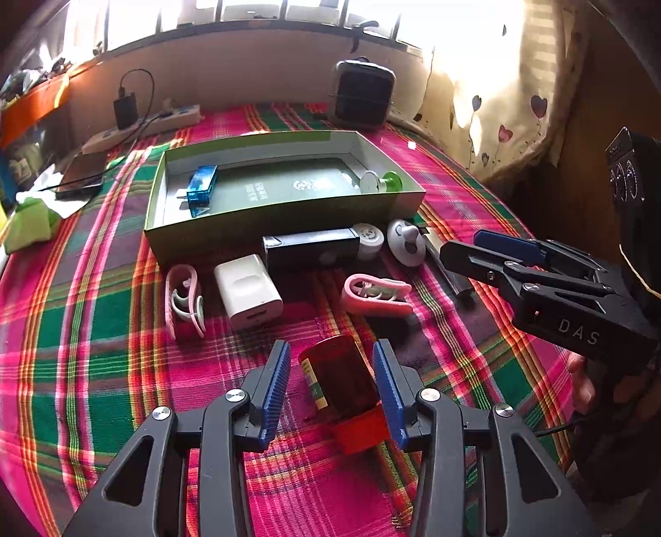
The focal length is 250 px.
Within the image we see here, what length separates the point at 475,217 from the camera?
0.926 ft

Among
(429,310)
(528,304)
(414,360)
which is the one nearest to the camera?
(528,304)

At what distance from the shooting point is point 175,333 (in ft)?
0.423

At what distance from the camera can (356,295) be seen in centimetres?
16.3

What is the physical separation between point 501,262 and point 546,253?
0.205ft

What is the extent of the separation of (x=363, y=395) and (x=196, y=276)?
0.386ft

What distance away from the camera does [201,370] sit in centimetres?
12.4

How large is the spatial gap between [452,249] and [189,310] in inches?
6.28

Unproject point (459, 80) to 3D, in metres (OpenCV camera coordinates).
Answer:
(0.324, -0.500, 0.425)

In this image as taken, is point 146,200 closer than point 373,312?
No

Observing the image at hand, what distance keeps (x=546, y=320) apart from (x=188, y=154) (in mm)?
326

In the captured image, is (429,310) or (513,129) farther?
(513,129)

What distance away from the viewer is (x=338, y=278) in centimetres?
18.2

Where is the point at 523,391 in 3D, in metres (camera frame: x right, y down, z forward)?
(0.152, 0.087, 0.142)

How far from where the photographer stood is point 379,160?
10.60 inches

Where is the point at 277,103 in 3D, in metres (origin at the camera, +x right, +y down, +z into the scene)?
(-0.118, -0.406, 0.471)

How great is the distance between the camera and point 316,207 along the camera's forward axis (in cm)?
18.4

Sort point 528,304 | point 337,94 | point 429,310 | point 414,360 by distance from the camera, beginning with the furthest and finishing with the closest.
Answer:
point 337,94 → point 429,310 → point 414,360 → point 528,304

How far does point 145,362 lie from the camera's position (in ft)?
0.387

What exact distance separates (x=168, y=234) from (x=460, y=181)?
39.7cm

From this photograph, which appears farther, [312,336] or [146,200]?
[146,200]

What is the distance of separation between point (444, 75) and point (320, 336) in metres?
0.699

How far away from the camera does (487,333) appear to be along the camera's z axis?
0.172 meters
